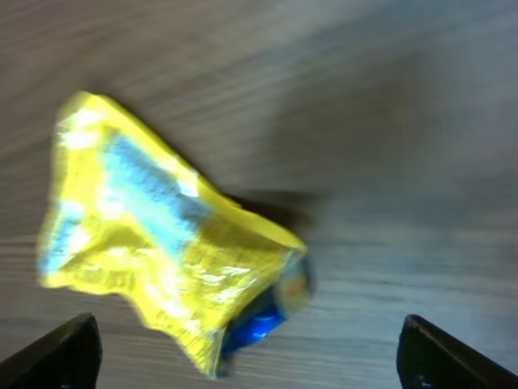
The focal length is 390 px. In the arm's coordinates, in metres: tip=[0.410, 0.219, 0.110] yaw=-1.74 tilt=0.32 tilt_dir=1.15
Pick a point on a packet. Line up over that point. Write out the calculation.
Packet: at (149, 239)
Going straight down, the gripper lands at: (317, 189)
Gap right in the image: about -0.090 m
Gap up in the image: about -0.034 m
Image right, in the arm's axes = (cos(yaw), sin(yaw)) = (cos(-1.74), sin(-1.74)) = (-0.168, -0.986)
Image up, in the arm's axes = (-sin(yaw), cos(yaw)) = (0.986, -0.168)
Move = gap right * image right + gap up * image up = -0.090 * (-0.168, -0.986) + (-0.034) * (0.986, -0.168) = (-0.018, 0.094) m
Goal = tip + move = (0.410, 0.219) + (-0.018, 0.094) = (0.392, 0.313) m
Distance to move = sqrt((-0.018)^2 + 0.094^2) = 0.096 m
Lined up to begin with (within 0.02 m)? 0.096 >= 0.02, so no
